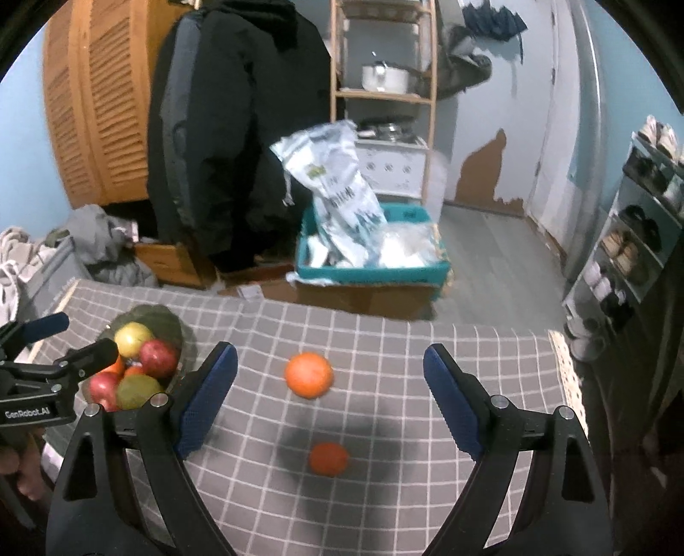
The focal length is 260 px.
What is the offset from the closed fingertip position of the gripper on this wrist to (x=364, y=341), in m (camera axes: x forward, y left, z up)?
(0.271, -0.052, -0.064)

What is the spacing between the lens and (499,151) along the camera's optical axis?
4.144ft

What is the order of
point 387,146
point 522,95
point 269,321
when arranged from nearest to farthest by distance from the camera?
1. point 269,321
2. point 387,146
3. point 522,95

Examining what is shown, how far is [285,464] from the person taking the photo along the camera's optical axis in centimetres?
26.7

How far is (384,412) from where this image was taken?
326 millimetres

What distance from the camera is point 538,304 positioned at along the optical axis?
36.30 inches

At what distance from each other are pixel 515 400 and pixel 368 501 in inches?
10.45

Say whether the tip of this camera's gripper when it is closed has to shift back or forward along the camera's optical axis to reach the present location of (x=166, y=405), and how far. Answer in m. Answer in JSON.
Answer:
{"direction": "back", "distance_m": 0.065}

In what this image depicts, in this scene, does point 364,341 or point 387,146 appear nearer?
point 364,341

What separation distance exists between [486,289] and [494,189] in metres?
0.875

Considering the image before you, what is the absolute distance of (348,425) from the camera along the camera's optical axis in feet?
1.028

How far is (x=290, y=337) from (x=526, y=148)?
178.0 cm

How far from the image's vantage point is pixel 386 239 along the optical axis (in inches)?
23.82

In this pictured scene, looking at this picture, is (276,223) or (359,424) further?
(276,223)

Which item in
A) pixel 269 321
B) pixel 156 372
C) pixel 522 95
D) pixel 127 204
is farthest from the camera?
pixel 522 95

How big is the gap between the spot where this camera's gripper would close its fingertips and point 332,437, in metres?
0.244

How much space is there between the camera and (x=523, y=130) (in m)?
1.119

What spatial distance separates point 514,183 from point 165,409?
6.389 ft

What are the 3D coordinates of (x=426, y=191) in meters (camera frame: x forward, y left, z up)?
(0.743, -0.293, 0.260)

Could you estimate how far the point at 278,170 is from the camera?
601mm

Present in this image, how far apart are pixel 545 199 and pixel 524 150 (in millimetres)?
347

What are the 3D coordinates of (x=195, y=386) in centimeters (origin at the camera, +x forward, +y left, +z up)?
(7.5, 4.6, -3.7)

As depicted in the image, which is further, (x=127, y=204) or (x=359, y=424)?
(x=127, y=204)

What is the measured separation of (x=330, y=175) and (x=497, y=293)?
0.883m

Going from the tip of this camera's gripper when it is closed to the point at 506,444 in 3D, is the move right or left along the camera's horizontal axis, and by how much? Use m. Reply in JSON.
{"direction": "right", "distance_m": 0.047}

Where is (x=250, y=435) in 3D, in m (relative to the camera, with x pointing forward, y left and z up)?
(0.289, 0.105, -0.206)

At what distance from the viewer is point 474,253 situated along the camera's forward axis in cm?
119.7
